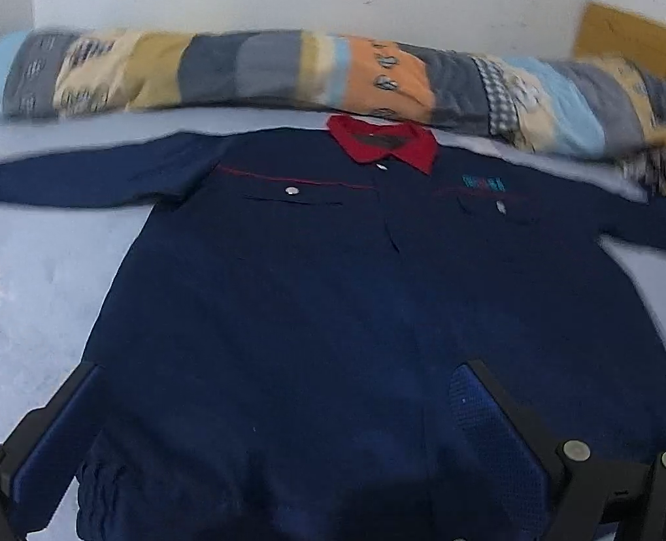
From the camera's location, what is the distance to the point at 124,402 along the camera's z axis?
22.0 cm

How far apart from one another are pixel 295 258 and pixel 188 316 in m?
0.113

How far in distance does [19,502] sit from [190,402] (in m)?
0.190

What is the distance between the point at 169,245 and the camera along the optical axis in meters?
0.348

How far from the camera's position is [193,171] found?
1.491 feet

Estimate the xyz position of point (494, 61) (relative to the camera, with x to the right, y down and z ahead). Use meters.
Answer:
(0.361, -0.438, 0.731)

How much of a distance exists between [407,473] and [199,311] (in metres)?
0.191

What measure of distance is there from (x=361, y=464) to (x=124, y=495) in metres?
0.140

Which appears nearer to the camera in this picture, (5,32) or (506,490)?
(506,490)

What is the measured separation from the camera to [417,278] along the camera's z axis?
0.357 meters

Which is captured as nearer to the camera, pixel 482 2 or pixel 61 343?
pixel 61 343

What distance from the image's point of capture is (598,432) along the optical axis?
0.244 meters

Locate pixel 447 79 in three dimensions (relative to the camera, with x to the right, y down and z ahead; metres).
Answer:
(0.231, -0.363, 0.695)

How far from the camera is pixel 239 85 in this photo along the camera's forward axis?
66.4 cm

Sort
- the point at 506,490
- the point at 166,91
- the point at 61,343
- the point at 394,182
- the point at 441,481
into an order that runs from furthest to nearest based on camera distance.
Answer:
the point at 166,91 > the point at 394,182 > the point at 61,343 > the point at 441,481 > the point at 506,490

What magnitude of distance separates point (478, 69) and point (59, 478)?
844 mm

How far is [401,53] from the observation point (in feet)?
2.390

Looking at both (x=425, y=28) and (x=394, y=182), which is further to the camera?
(x=425, y=28)

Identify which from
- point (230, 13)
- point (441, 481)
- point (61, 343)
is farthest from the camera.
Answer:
point (230, 13)

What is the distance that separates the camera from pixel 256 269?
0.343 metres

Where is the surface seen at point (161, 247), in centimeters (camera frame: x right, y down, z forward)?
(-15.7, -2.0, 34.5)

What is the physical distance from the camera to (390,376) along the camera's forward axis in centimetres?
27.5

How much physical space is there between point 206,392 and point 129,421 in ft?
0.179
